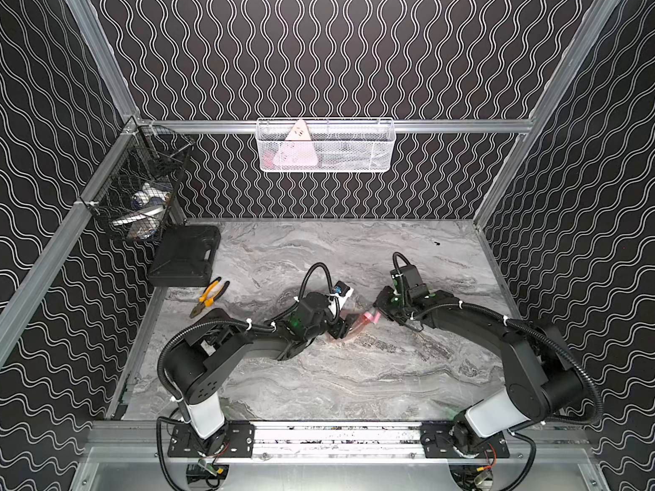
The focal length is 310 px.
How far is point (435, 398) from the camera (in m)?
0.825
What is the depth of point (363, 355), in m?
0.901
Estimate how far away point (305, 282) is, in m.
0.702
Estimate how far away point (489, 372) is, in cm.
86.5
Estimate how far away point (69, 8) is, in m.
0.712
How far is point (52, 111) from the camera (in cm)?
65.5
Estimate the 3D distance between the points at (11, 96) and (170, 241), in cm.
58.8
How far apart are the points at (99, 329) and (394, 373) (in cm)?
78.7
